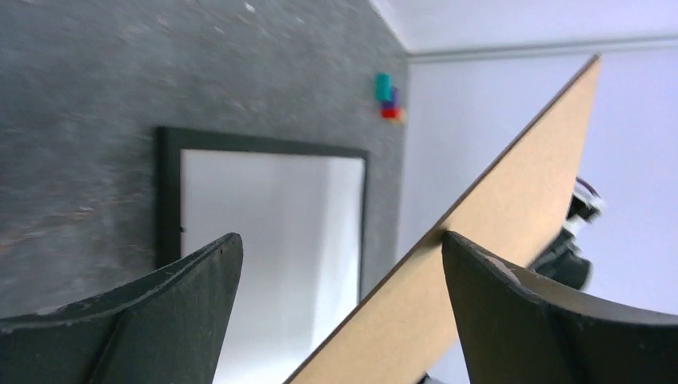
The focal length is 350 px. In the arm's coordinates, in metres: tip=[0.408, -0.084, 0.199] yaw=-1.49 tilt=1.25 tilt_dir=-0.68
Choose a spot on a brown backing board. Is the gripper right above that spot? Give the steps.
Brown backing board: pixel (389, 340)
Spot straight below the gripper: (89, 207)
Offset right in the picture ~ 0.031 m
Offset up in the picture ~ -0.062 m
Picture right, in the arm's axes = (cos(yaw), sin(yaw)) = (cos(-1.49), sin(-1.49)) = (0.081, -0.997)
Picture up, in the arm's axes = (-sin(yaw), cos(yaw)) = (0.997, 0.081)
Move = offset right * picture right + offset up * picture up = 0.031 * (0.081, -0.997) + (-0.062) * (0.997, 0.081) = (-0.059, -0.036) m
Goal = tip + move = (0.408, -0.084) + (-0.059, -0.036) = (0.349, -0.120) m
Length of the move = sqrt((-0.059)**2 + (-0.036)**2) = 0.069 m
Lined up (within 0.02 m)? 0.069 >= 0.02, so no
